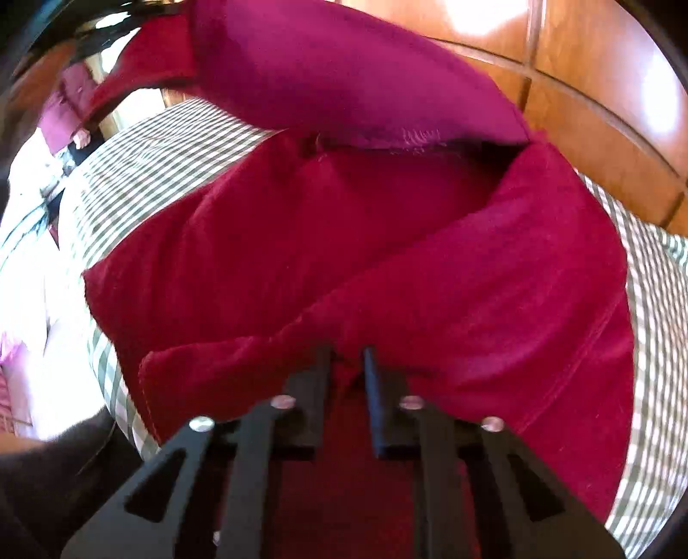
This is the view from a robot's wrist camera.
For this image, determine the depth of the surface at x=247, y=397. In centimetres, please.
10.5 cm
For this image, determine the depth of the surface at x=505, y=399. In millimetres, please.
103 mm
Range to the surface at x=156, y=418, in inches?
3.8 in
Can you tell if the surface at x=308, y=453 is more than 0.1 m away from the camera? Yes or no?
No
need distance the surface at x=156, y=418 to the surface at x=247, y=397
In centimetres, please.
5.5 cm
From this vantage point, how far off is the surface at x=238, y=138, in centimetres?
42.9 cm
